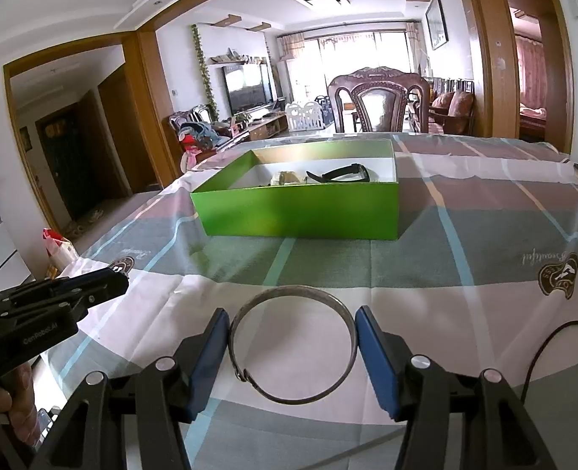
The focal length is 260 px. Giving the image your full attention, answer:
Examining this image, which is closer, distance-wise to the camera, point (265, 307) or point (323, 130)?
point (265, 307)

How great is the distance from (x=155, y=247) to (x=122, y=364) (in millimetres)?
226

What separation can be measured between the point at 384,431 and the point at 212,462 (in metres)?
0.119

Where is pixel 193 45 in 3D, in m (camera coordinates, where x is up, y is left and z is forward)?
(2.953, 1.497, 3.065)

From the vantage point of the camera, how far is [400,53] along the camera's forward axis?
13.773 ft

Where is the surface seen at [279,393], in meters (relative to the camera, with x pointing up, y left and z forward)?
(-0.116, 0.008, 0.167)

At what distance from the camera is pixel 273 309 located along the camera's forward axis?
0.242 m

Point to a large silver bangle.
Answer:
[347,320]

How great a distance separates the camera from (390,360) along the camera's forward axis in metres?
0.072

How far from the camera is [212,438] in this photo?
13.9 centimetres

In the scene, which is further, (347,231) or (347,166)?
(347,166)

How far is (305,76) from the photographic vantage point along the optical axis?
516.0 centimetres

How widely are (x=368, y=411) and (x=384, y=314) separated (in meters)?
0.089

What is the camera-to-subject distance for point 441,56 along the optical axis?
9.389 ft

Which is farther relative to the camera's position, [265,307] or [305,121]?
[305,121]

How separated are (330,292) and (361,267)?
47 millimetres

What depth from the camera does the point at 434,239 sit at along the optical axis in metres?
0.279

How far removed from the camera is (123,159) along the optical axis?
3.469 meters
